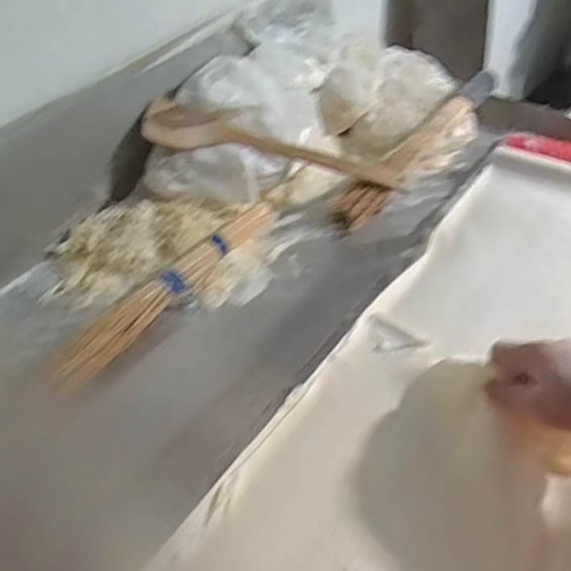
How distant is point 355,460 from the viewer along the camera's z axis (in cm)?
48.5

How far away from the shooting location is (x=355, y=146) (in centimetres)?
102.0

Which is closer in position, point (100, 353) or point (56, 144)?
point (100, 353)

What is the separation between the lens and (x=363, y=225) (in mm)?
869

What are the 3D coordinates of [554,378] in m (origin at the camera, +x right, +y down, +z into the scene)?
(0.189, 0.065, 0.422)

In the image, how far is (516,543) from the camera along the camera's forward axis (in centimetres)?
43.4

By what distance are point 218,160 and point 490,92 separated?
50.6 centimetres

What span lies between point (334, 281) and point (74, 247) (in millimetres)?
360

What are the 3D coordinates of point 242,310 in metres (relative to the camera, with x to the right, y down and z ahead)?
(-0.053, 0.031, 0.744)

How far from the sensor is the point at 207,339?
0.718 m

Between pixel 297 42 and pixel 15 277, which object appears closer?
pixel 15 277

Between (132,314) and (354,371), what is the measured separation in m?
0.296

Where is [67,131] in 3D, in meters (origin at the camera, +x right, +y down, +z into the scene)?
(-0.299, -0.212, 0.828)

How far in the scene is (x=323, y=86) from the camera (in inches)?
38.55

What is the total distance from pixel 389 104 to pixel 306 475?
0.718 m

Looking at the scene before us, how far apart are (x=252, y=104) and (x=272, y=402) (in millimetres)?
465

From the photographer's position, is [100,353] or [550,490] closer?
[550,490]

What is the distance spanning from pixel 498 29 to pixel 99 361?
2.108m

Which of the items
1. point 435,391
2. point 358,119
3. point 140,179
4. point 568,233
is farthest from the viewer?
point 358,119

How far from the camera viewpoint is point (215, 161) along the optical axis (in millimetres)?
834

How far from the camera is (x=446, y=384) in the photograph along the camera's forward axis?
512 millimetres

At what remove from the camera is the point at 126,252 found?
2.670 ft

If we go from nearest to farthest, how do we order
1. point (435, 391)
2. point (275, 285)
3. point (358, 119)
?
point (435, 391) → point (275, 285) → point (358, 119)
